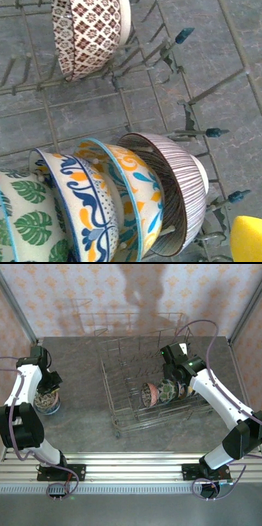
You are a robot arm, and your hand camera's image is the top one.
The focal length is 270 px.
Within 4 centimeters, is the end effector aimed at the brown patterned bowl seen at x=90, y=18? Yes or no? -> no
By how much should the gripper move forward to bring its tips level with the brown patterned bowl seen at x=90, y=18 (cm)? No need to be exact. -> To be level with the brown patterned bowl seen at x=90, y=18, the gripper must still advance 16 centimeters.
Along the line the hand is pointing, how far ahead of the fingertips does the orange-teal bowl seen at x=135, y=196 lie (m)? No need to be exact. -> Along where the gripper points, the separation between its tips and the orange-teal bowl seen at x=135, y=196 is 0.08 meters.
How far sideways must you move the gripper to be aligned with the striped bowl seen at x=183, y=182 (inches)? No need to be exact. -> For the fingers to line up with the striped bowl seen at x=183, y=182, the hand should shift 2 inches to the right.
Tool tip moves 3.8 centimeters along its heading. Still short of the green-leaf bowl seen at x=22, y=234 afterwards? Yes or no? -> yes
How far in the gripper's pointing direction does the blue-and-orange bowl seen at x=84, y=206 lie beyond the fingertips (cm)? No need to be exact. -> The blue-and-orange bowl seen at x=84, y=206 lies ahead of the gripper tips, along the gripper axis, by 7 centimeters.
